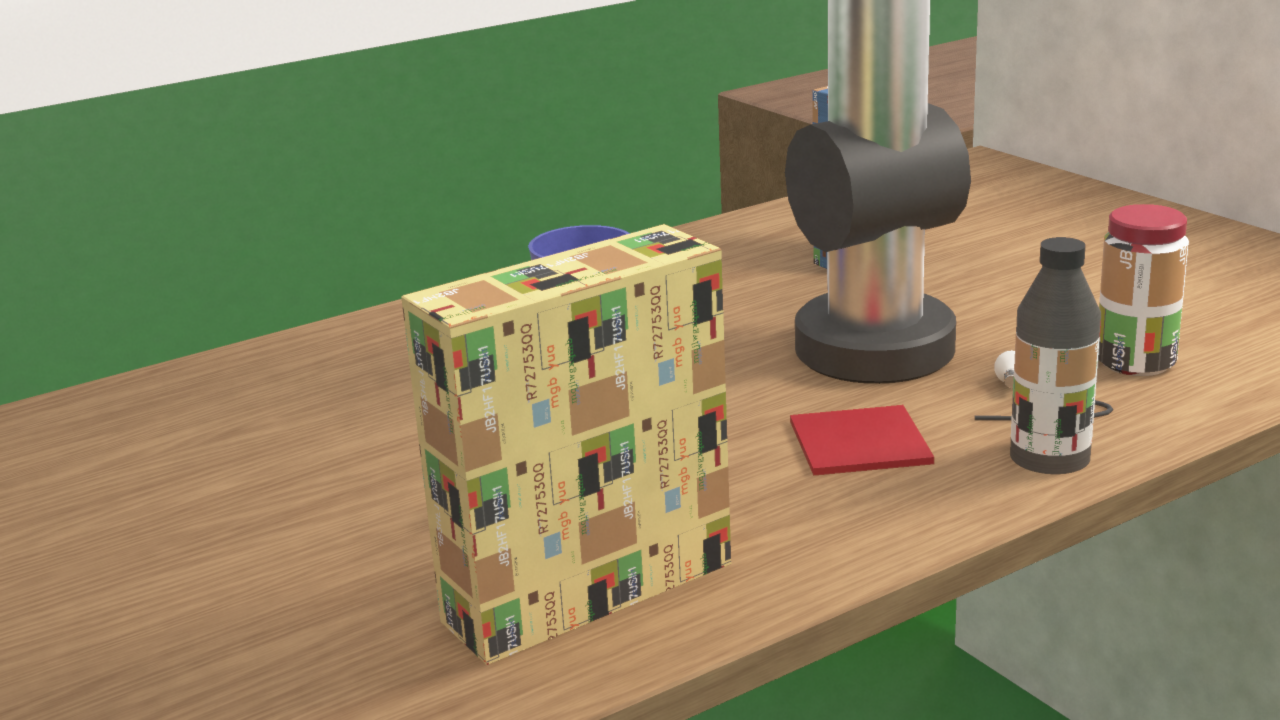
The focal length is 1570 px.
(1) What would a ruler say the bottle is, lengthwise, in inches?
Solution: 6.7
(2) how wide the bottle is, in inches?
Solution: 2.2
(3) How far does the camera sit from the bottle, in inches?
Solution: 42.7
(4) How wide must the gripper open to fit around the box at <571, 435>, in inches?
Solution: 7.6
(5) At what distance from the camera does the box at <571, 435> appear, in inches?
Solution: 36.2
